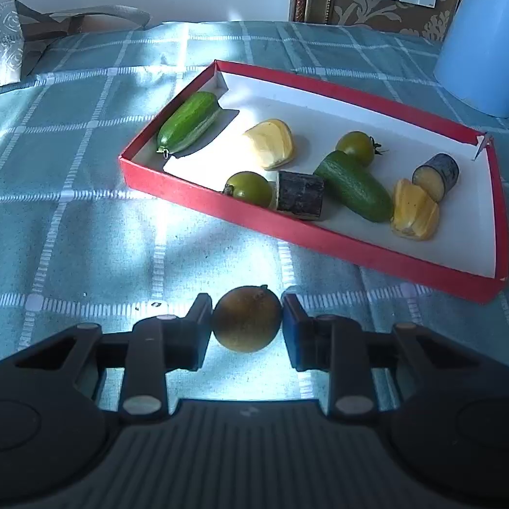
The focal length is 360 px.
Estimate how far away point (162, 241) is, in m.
0.263
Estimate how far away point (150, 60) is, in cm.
44.3
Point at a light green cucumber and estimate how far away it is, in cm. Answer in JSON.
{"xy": [189, 123], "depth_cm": 30.9}
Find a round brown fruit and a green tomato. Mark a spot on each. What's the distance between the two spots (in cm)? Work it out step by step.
Round brown fruit: at (247, 318), depth ≈ 13.6 cm
Green tomato: at (249, 189), depth ≈ 25.8 cm
Gap across the image ≈ 5.7 cm
Depth gap = 25.8 - 13.6 = 12.2 cm
Straight-line distance = sqrt(gap across the image^2 + depth gap^2) = sqrt(5.7^2 + 12.2^2) = 13.5 cm
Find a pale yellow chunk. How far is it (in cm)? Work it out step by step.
Position in the image: (271, 143)
Edge pixels: (252, 153), (291, 133)
Apparent span = sqrt((291 - 252)^2 + (153 - 133)^2) = 44 px
Physical span ≈ 3.8 cm
Depth = focal length * physical span / apparent span = 360 * 3.8 / 44 = 31.1 cm
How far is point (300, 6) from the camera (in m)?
0.581
